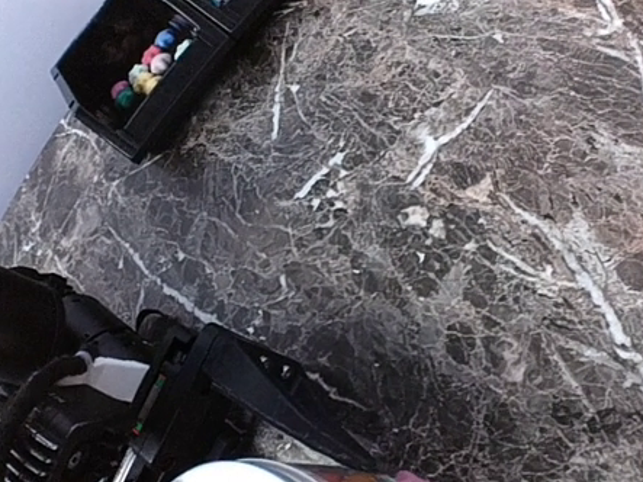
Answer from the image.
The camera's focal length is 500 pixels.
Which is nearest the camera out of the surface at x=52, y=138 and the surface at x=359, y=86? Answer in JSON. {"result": "surface at x=359, y=86"}
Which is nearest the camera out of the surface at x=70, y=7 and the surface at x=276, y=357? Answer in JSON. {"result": "surface at x=276, y=357"}
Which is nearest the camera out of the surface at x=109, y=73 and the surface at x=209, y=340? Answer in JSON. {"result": "surface at x=209, y=340"}
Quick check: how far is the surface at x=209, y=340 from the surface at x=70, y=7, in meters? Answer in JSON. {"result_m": 0.553}
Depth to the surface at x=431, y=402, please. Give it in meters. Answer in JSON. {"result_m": 0.210}
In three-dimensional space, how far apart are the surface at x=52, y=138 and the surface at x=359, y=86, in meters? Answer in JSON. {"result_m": 0.440}
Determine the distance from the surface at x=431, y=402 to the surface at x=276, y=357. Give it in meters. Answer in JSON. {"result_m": 0.075}
